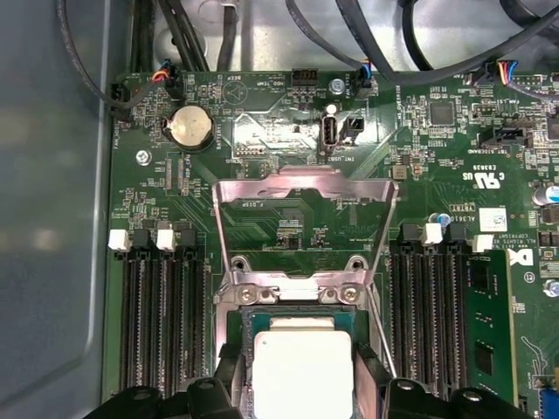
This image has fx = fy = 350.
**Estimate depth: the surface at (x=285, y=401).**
The surface at (x=285, y=401) appears at a camera distance of 14.0 centimeters.

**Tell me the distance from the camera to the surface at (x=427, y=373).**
The surface at (x=427, y=373) lies at roughly 15.5 centimeters from the camera.

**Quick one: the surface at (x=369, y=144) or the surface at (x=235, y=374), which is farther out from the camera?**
In terms of distance to the camera, between the surface at (x=235, y=374) and the surface at (x=369, y=144) the larger belongs to the surface at (x=369, y=144).

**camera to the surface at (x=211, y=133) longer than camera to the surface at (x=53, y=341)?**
Yep

